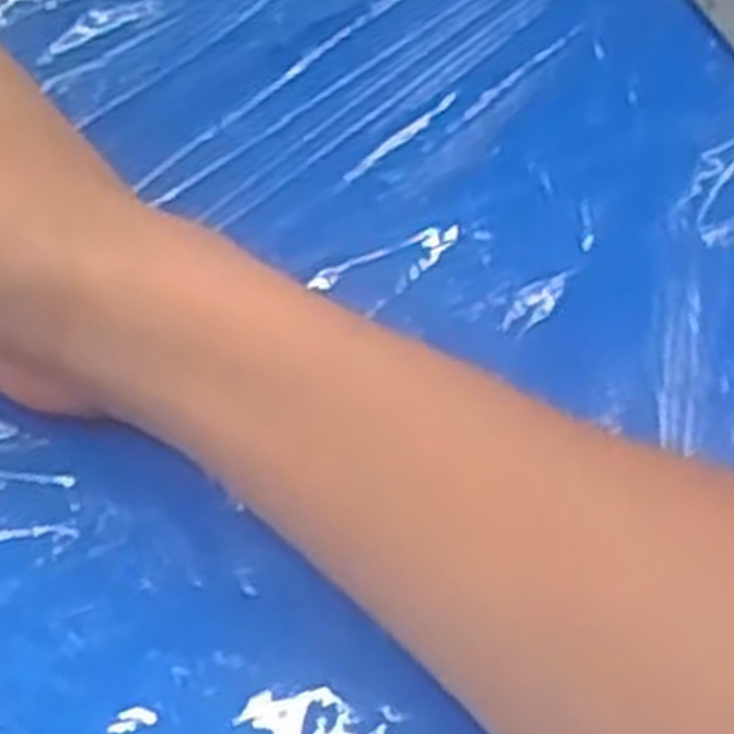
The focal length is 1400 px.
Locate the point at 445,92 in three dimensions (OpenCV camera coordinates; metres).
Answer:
(0.021, -0.073, 0.380)

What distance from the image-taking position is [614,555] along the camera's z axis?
23.7 centimetres

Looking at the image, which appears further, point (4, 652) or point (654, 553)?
point (4, 652)

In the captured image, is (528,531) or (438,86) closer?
(528,531)

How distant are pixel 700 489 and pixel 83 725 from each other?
0.443ft

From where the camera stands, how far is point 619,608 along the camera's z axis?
23.6cm

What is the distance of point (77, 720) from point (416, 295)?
12.9cm

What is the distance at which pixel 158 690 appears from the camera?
28.9cm

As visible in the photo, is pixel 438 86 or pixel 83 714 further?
pixel 438 86

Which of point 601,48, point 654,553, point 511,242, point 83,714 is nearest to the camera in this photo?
point 654,553

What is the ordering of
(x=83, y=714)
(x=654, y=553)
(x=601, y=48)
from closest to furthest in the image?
(x=654, y=553), (x=83, y=714), (x=601, y=48)

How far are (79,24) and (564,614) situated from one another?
224 mm

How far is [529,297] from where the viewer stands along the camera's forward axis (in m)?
0.34

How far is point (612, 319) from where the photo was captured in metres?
0.34

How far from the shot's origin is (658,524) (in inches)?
9.29

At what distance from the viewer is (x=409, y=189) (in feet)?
1.20

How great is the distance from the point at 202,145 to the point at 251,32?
0.135 feet

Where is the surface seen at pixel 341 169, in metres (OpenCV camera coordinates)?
(-0.007, -0.051, 0.370)

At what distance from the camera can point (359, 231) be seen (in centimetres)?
35.9

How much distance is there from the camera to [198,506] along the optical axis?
12.15 inches

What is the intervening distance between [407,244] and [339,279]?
1.9 centimetres

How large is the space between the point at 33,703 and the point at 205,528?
0.170ft

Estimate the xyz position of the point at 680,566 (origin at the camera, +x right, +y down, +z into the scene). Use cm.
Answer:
(5.2, 3.3, 23.1)
